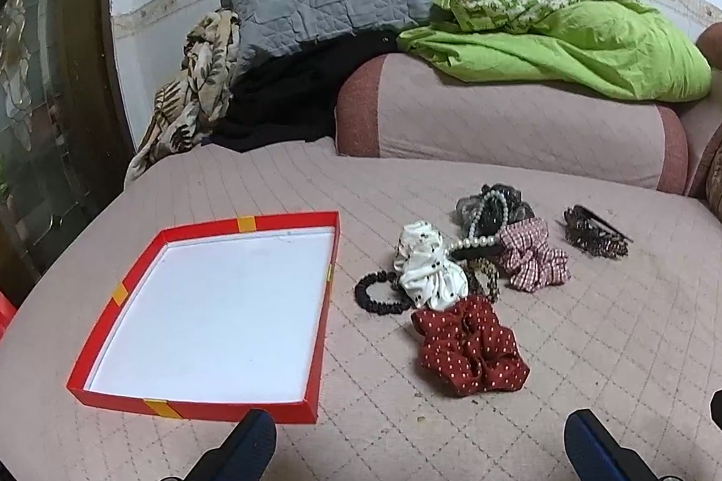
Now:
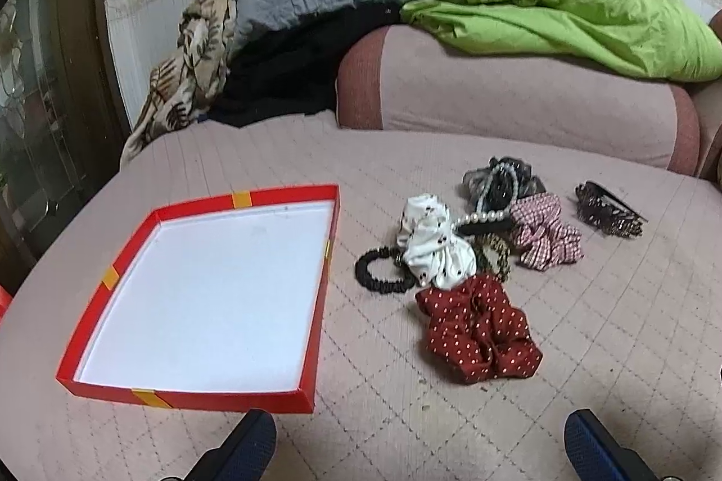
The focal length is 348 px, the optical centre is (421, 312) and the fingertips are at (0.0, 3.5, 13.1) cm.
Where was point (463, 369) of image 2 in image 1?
[455, 383]
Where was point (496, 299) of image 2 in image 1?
[486, 319]
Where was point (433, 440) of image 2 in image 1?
[428, 448]
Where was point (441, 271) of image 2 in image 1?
[435, 293]
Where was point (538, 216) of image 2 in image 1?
[527, 240]
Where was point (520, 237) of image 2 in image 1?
[510, 261]
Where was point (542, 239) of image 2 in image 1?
[530, 262]
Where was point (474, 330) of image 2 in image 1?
[465, 348]
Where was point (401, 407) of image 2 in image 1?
[397, 418]
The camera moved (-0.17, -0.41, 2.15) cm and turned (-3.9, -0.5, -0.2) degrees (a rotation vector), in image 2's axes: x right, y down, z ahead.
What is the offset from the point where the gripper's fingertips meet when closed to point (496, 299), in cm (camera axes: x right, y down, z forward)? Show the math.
Match in image 1: (486, 319)
Lens distortion: small
Corrected for the turn = (486, 319) rotated by (3.9, 0.5, 0.2) degrees = (489, 296)
Parallax in x = 489 - 496 = -7 px, too small to triangulate
Depth ~ 26.5 cm
Right of the camera ~ 5.9 cm
Down from the camera ~ -1.0 cm
From the fingertips = (right, down, depth) - fingertips = (5.9, -1.0, 26.5) - (0.0, 3.5, 13.1) = (5.9, -4.5, 13.4) cm
Between the fingers? no
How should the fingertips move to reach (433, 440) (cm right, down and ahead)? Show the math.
Match in image 1: (428, 448)
Lens distortion: too large to triangulate
Depth ~ 21.5 cm
Right of the camera ~ 0.8 cm
Down from the camera ~ 8.3 cm
From the fingertips = (right, down, depth) - fingertips = (0.8, 8.3, 21.5) - (0.0, 3.5, 13.1) = (0.8, 4.8, 8.4) cm
Between the fingers? no
